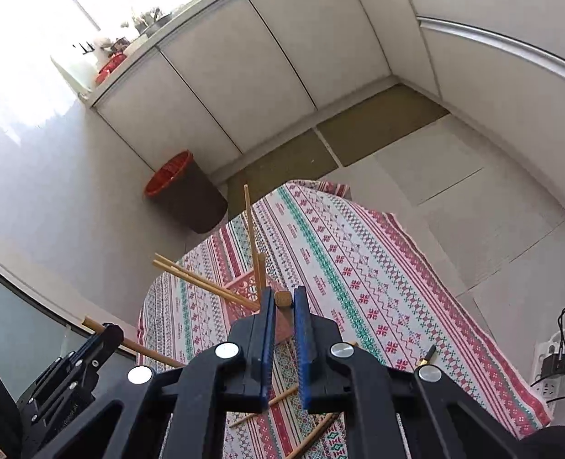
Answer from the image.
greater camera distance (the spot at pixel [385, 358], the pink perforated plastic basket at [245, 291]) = the pink perforated plastic basket at [245, 291]
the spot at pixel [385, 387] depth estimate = 6.0 cm
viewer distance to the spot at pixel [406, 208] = 76.0 cm
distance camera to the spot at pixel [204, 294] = 57.5 cm
